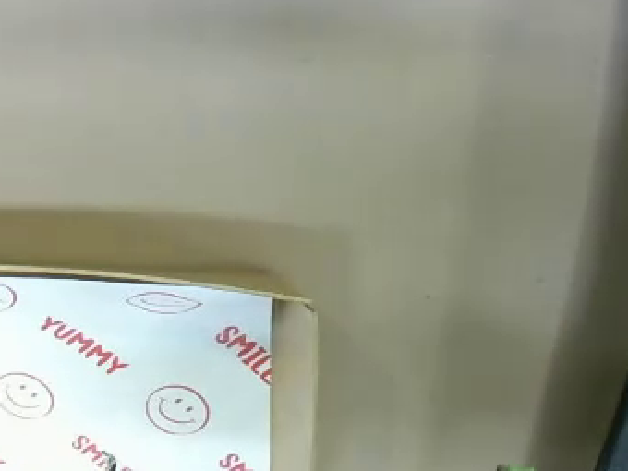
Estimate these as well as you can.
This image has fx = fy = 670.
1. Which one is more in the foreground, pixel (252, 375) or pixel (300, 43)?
pixel (300, 43)
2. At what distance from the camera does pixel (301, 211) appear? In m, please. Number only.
0.159
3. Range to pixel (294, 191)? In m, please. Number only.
0.157
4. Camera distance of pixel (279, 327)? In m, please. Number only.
0.168
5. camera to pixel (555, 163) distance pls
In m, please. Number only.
0.153
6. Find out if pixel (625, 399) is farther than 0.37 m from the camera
no
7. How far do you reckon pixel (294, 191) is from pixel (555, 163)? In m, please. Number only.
0.063
